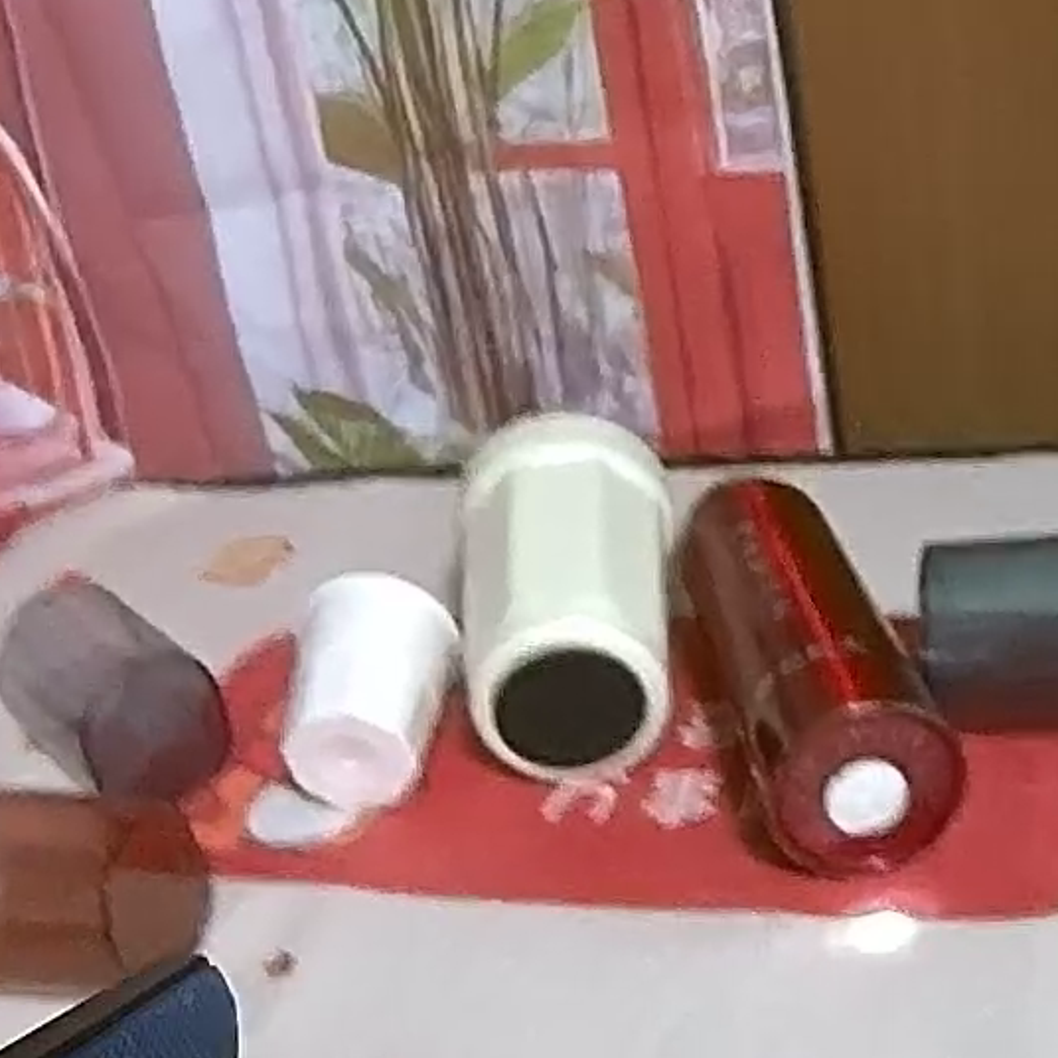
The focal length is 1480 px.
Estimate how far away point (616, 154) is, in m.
0.868
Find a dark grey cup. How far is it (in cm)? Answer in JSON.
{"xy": [109, 689], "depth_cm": 50.2}
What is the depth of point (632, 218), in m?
0.887
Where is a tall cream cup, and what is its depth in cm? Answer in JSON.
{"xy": [569, 591], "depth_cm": 49.0}
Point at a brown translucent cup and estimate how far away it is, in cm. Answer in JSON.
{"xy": [46, 887], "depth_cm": 42.6}
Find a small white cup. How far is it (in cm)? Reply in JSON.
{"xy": [366, 689], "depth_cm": 49.6}
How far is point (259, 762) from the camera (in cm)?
54.9
